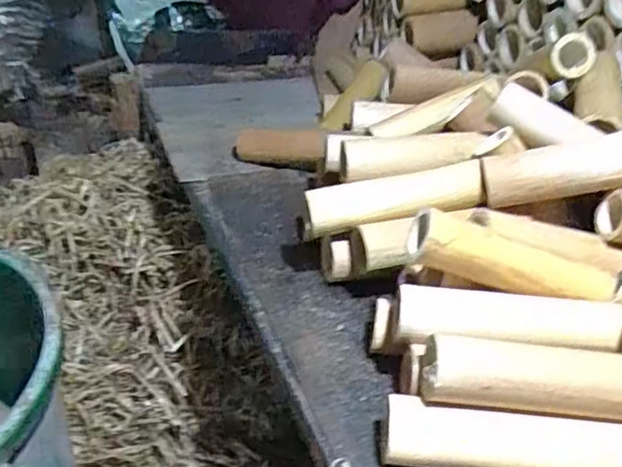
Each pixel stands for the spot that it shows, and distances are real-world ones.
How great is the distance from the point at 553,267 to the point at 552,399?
11.9 centimetres

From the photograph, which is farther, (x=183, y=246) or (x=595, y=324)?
(x=183, y=246)

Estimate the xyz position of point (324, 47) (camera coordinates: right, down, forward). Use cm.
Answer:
(2.8, -39.5, 134.1)

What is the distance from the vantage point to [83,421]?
3.348 ft

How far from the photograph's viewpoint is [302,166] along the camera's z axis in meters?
0.884

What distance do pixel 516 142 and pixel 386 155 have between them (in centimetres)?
13.4

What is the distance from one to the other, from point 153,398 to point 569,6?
2.771ft

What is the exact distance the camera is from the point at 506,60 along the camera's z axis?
3.278 ft

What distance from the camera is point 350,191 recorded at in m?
0.607

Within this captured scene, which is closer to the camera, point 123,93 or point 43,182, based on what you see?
point 43,182

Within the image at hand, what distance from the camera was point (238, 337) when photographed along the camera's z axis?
98.3 cm

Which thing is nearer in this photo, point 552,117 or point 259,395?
point 552,117

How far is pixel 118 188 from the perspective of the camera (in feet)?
3.617

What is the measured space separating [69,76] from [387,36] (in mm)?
1880

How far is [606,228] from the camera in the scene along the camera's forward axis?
23.62 inches

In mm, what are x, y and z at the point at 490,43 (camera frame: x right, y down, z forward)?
(289, -305, 1015)

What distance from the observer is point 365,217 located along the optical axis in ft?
1.978

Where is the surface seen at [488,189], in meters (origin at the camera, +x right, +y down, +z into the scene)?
(0.171, -0.042, 0.597)

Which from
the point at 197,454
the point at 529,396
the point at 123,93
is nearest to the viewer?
the point at 529,396

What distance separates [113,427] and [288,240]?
0.523m

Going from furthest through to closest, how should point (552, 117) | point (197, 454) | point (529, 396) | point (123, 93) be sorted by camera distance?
point (123, 93) → point (197, 454) → point (552, 117) → point (529, 396)

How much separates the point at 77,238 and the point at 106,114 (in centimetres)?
131.6

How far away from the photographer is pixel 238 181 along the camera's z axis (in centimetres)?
84.5
